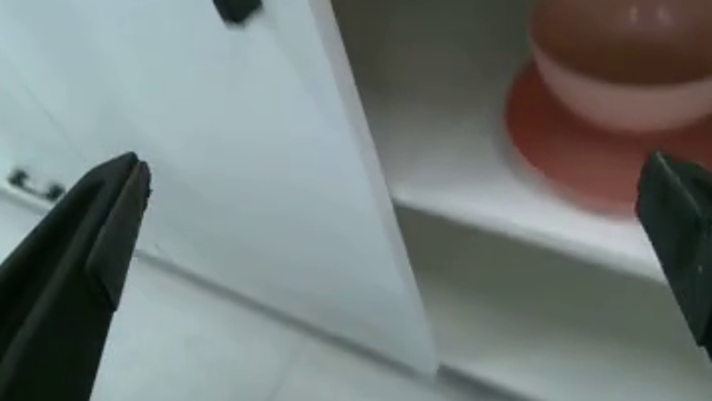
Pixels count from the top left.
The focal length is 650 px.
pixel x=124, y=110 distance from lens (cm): 51.9
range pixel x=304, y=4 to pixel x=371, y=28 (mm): 231
